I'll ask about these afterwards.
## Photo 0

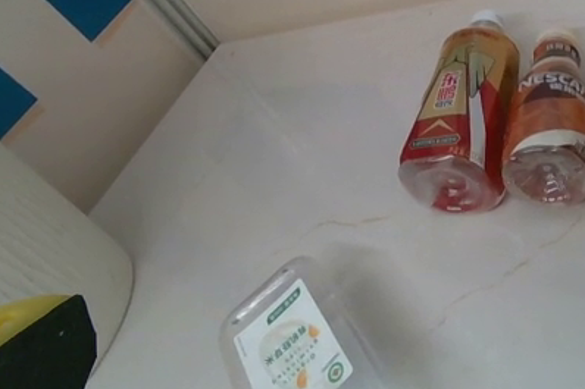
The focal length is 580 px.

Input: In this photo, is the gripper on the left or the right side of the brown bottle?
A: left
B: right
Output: A
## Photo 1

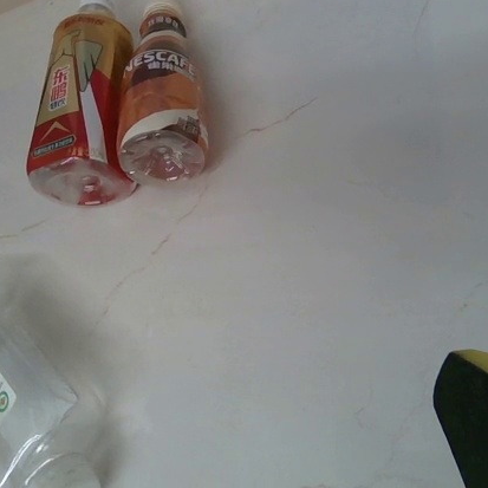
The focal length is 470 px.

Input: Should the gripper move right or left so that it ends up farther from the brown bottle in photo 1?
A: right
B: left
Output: A
